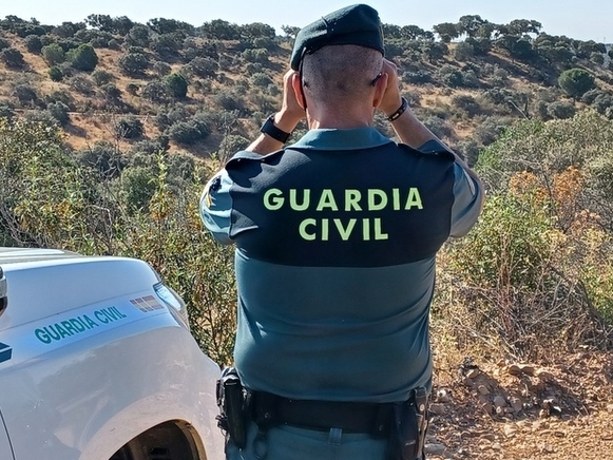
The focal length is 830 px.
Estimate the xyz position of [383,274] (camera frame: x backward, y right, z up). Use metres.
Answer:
(-1.94, 0.18, -0.10)

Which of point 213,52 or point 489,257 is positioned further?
point 213,52

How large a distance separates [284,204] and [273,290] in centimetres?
21

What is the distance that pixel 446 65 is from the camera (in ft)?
137

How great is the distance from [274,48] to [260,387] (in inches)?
1696

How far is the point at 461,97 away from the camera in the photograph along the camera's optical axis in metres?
35.5

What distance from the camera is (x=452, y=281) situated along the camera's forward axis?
704 cm

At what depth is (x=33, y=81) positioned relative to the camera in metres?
31.1

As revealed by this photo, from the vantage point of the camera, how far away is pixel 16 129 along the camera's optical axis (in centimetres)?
1338

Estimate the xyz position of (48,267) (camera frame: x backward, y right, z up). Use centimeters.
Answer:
(-226, -71, -10)

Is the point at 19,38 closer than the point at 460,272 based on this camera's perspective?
No

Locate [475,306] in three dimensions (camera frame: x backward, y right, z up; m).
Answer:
(-6.88, 1.38, -0.63)

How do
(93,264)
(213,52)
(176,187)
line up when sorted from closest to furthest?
(93,264), (176,187), (213,52)

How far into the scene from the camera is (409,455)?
2.00 m

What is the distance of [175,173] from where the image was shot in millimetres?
11274

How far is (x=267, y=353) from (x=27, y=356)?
0.57m

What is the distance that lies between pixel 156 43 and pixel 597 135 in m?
26.9

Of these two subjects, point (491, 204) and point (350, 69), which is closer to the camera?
point (350, 69)

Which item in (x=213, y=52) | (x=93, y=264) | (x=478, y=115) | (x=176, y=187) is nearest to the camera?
(x=93, y=264)

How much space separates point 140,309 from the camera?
8.37 feet

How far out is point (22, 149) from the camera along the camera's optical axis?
11.9 metres

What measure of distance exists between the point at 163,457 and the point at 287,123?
1.23 meters

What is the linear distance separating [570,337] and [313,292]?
5.13 meters
